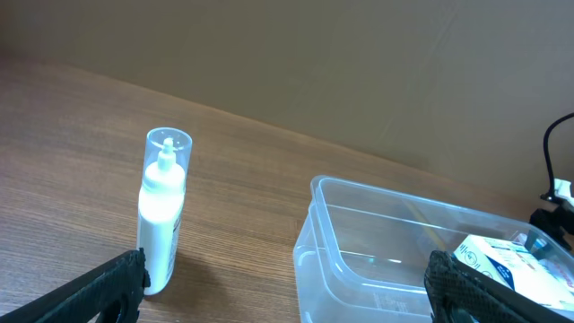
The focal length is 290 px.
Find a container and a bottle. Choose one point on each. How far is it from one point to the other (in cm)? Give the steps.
Container: pixel (375, 228), depth ≈ 34.5 cm
Bottle: pixel (168, 146), depth ≈ 19.8 cm
Gap across the image ≈ 20.5 cm
Depth gap = 34.5 − 19.8 = 14.7 cm
Distance = √(gap across the image² + depth gap²) = √(20.5² + 14.7²) = 25.2 cm
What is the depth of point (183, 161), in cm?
21.3
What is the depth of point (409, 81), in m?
0.567
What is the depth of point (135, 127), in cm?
44.1
